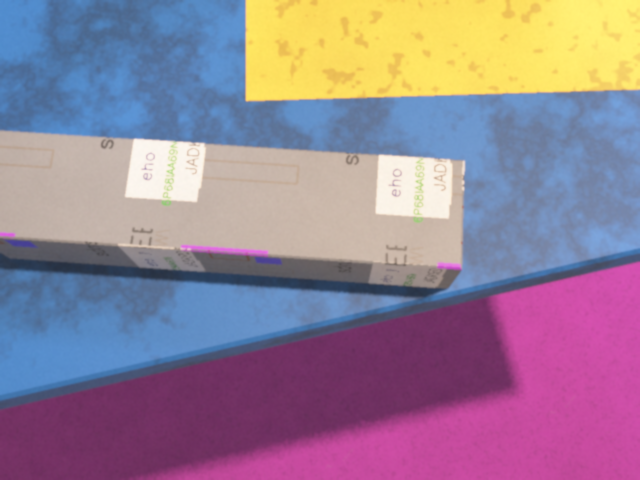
How much distance lies between point x=90, y=145 and point x=633, y=407, point to point? In cm, please. About 90.6 centimeters
Tell me: point x=337, y=143 or the box @ x=231, y=209, which is nearer the camera? The box @ x=231, y=209
What is the depth value of point x=277, y=182? In cm, please. About 31.2 centimeters
